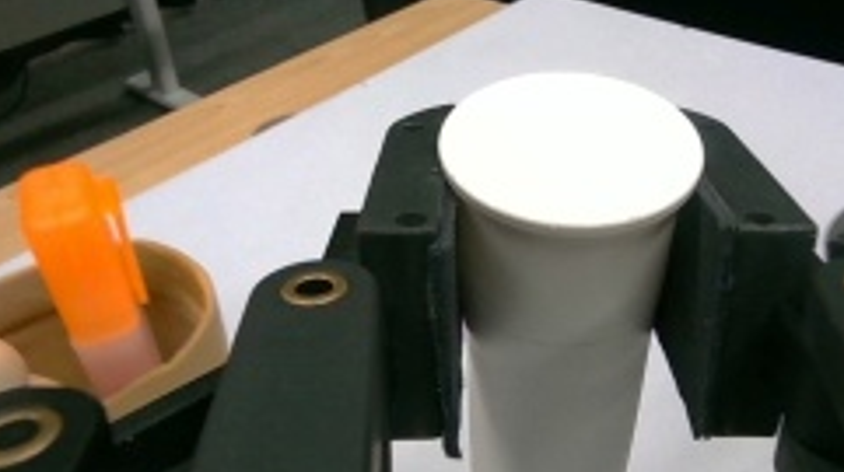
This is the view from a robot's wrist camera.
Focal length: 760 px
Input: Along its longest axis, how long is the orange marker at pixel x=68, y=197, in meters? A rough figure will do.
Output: 0.06 meters
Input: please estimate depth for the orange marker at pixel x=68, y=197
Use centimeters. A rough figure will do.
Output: 16 centimeters
